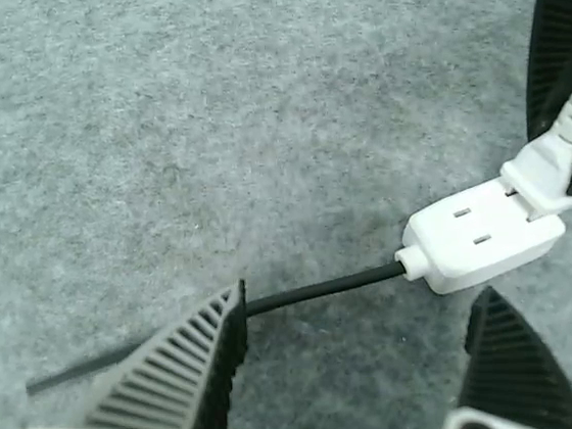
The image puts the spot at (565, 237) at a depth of 15.2 cm.
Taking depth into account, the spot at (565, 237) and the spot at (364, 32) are 11.4 cm apart.
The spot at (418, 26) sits 19.6 cm from the camera.
